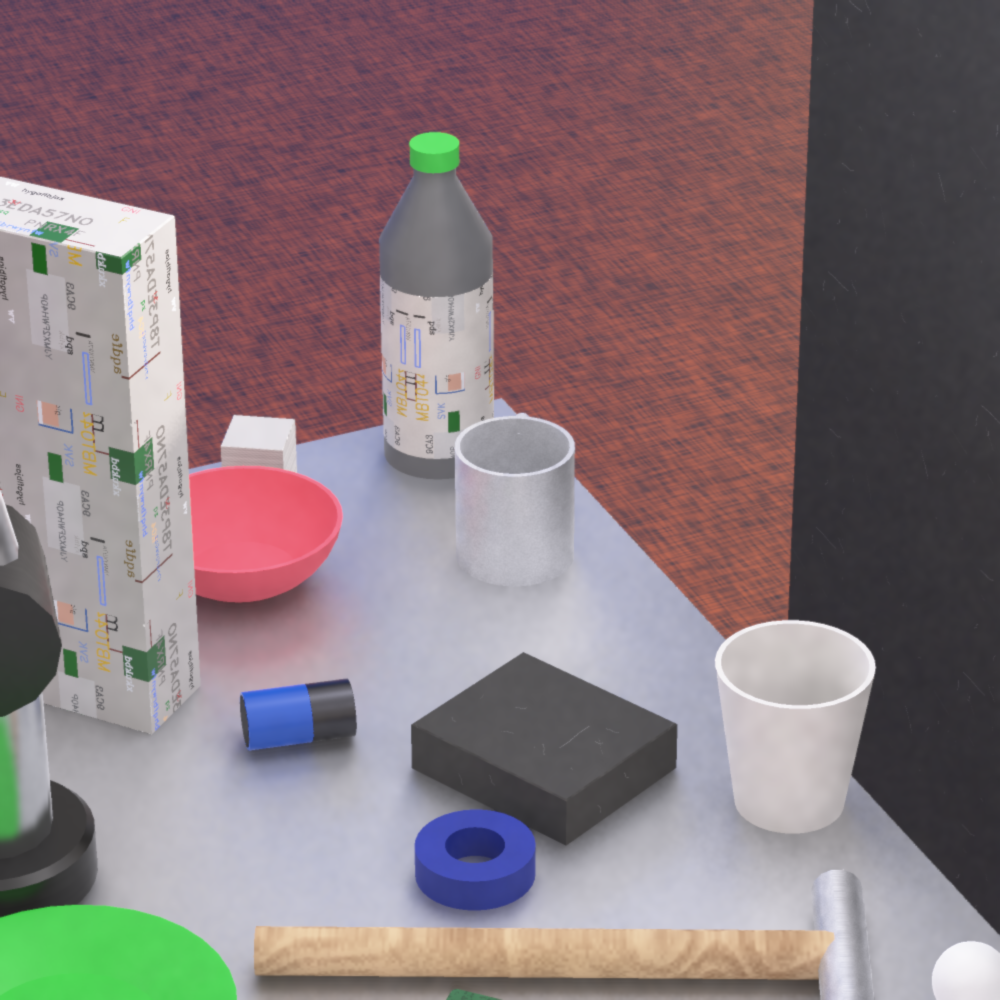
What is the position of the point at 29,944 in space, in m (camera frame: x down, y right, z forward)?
(0.229, -0.242, 1.915)

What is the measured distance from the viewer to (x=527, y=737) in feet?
6.695

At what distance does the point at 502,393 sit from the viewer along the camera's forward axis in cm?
366.8

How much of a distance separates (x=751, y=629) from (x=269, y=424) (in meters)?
0.425

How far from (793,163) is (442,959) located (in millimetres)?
2322

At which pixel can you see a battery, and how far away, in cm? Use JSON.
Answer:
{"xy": [298, 714], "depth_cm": 207.0}

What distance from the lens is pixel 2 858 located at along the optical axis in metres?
1.941

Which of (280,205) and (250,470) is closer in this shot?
(250,470)

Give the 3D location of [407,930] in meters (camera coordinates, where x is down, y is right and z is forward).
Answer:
(0.220, -0.047, 1.902)

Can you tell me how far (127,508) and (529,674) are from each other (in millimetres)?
248

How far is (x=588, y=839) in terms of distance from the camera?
201.2 centimetres

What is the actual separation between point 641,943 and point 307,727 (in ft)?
0.890

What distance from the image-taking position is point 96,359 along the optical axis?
1.984 m

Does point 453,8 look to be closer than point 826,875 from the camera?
No

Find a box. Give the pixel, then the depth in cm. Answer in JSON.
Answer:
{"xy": [544, 747], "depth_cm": 203.2}

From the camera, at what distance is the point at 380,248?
2285mm

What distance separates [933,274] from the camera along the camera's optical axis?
232.8 cm

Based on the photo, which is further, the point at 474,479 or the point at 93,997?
the point at 474,479

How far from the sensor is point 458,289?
227.3cm
